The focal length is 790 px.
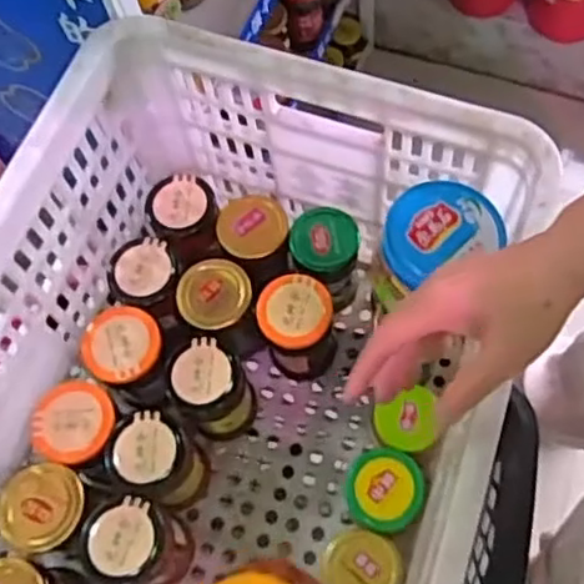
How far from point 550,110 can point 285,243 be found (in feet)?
3.11

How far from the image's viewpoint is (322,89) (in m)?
0.58

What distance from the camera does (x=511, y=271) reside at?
0.42 m

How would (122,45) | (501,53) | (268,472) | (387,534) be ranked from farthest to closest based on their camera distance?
(501,53) > (268,472) > (387,534) > (122,45)

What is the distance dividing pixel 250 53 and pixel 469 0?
872 mm

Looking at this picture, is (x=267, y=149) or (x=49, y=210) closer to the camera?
(x=49, y=210)

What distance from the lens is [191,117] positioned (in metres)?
0.70

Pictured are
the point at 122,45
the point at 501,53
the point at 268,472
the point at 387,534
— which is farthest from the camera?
the point at 501,53

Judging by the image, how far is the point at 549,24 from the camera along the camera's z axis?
4.301 ft

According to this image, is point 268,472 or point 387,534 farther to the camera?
point 268,472

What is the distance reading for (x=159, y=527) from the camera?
65.3cm

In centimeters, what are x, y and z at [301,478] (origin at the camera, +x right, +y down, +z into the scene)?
(1.1, 17.6, 78.5)

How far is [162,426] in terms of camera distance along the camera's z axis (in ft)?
2.22

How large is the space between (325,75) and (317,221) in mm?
179

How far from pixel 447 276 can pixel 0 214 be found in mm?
322

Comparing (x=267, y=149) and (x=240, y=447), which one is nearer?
(x=267, y=149)

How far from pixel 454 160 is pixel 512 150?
0.06 m

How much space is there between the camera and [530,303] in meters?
0.42

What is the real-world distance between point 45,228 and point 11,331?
81 mm

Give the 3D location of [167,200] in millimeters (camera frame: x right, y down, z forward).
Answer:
(-113, -85, 740)

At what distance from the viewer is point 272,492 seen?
781mm

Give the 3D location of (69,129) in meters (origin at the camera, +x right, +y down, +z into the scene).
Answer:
(-0.165, -0.122, 0.599)

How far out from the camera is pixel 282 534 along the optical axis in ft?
2.52
